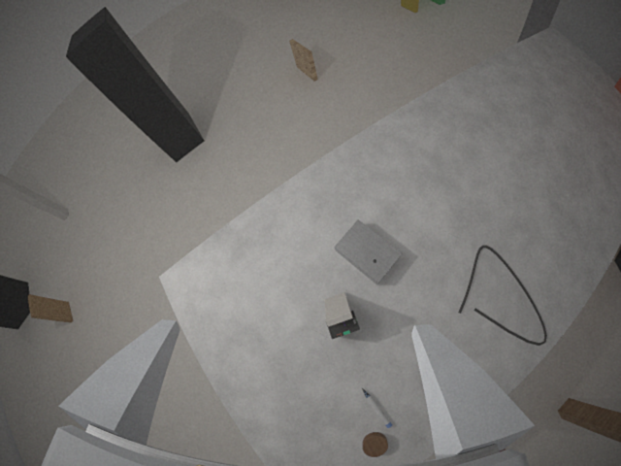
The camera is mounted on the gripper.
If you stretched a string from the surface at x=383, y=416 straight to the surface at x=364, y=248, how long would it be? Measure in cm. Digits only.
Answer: 32.3
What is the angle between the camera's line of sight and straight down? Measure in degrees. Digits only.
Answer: 20
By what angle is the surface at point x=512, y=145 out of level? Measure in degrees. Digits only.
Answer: 0
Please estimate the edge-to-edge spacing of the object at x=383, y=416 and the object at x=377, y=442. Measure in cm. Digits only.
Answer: 1.6
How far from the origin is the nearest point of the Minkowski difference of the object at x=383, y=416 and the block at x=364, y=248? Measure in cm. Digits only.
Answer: 19.7
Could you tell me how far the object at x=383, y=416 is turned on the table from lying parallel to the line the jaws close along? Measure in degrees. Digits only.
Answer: 56
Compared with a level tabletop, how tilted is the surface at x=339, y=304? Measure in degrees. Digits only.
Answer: 66
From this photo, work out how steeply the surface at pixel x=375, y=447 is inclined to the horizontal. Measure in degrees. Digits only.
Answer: 0
